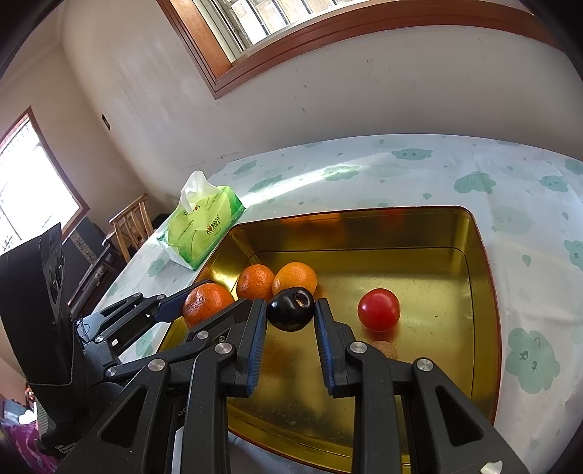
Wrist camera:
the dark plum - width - 2.3 centimeters
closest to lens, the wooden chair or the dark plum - the dark plum
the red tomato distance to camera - 13.8 centimeters
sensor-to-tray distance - 13.3 centimeters
